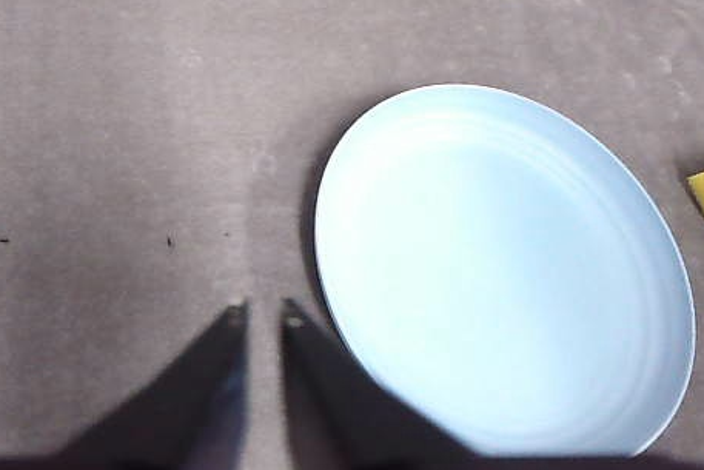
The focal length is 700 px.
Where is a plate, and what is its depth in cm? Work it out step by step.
Position in the image: (501, 265)
Edges: (332, 155), (683, 394)
Span in pixels = sqrt((683 - 332)^2 + (394 - 155)^2) = 425 px
Actual span ≈ 20.0 cm
Distance from the camera = focal length * actual span / span in pixels = 700 * 20.0 / 425 = 32.9 cm
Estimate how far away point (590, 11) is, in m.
0.49
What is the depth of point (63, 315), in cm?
30.5
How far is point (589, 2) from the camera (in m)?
0.49
